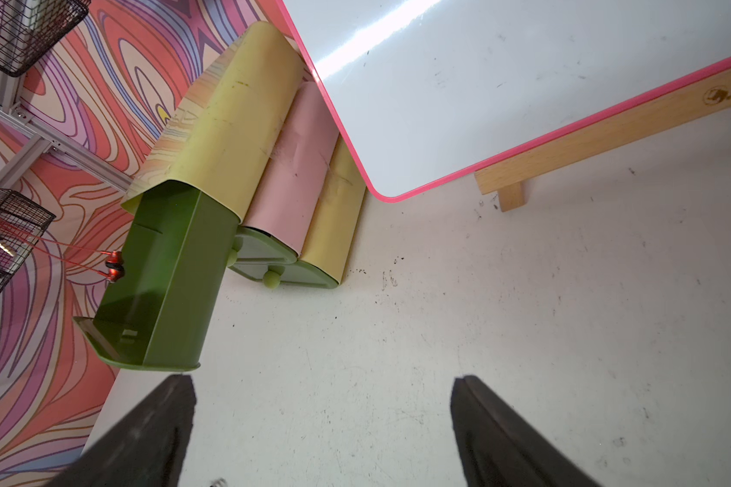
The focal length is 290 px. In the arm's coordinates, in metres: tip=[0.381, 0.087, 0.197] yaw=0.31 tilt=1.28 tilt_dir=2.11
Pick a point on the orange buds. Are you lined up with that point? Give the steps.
Orange buds: pixel (116, 267)
Going straight down, the gripper lands at: (484, 458)
Gap right in the image ≈ -0.320 m
Gap up in the image ≈ 0.175 m
Image right, in the arm's axes = (cos(yaw), sin(yaw)) = (cos(0.31), sin(0.31)) = (0.952, 0.305)
Image up, in the arm's axes = (-sin(yaw), cos(yaw)) = (-0.305, 0.952)
Move = gap right × image right + gap up × image up = -0.320 × (0.952, 0.305) + 0.175 × (-0.305, 0.952) = (-0.358, 0.069) m
New position = tip + move = (0.381, 0.087) + (-0.358, 0.069) = (0.023, 0.156) m
Length of the move = √((-0.358)² + 0.069²) = 0.365 m
Lined up (within 0.02 m)? 0.365 ≥ 0.02, so no
